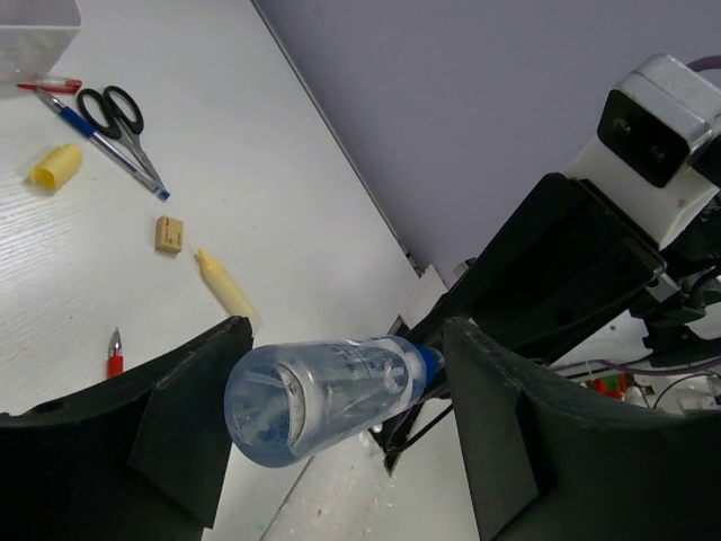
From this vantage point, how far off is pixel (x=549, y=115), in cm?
66.6

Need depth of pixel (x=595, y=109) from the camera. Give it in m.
0.638

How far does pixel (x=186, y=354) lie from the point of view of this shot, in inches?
4.2

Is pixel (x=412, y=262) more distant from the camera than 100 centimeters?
No

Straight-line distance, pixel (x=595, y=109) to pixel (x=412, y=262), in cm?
38.9

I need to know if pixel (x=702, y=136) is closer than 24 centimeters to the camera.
Yes

